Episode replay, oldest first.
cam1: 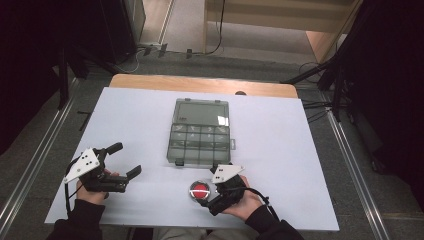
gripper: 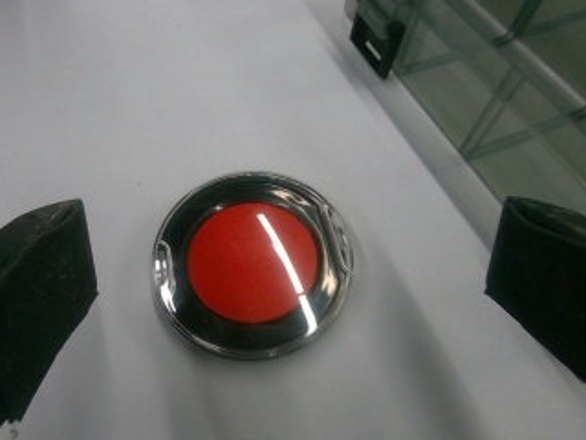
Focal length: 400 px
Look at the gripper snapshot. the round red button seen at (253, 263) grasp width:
1.6 inches
